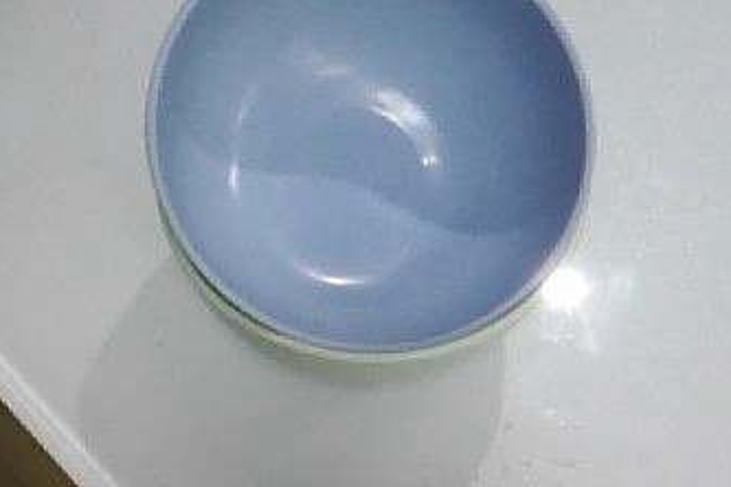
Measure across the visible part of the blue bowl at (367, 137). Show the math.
Actual size ~ 13.3 cm
Edges: (148, 137), (587, 137)
Apparent size = 587 - 148 = 439 px
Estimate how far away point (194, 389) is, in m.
0.373
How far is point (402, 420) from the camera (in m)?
0.367
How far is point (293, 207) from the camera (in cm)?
37.5
